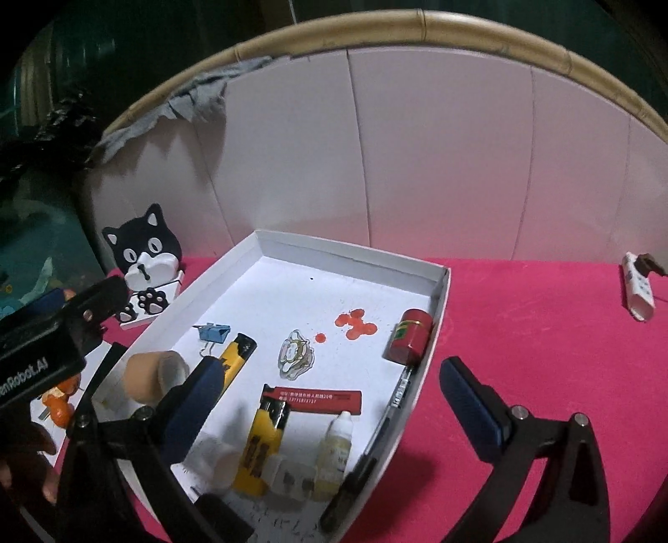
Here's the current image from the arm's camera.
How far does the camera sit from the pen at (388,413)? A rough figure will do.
17 cm
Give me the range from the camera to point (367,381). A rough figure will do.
20 cm
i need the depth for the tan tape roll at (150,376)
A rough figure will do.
17 cm
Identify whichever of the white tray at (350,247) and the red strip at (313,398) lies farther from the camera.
The white tray
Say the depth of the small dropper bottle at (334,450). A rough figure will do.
14 cm
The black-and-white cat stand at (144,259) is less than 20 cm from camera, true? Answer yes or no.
No
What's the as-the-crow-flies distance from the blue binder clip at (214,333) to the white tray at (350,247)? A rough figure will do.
17 cm
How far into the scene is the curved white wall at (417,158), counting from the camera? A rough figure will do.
24 cm
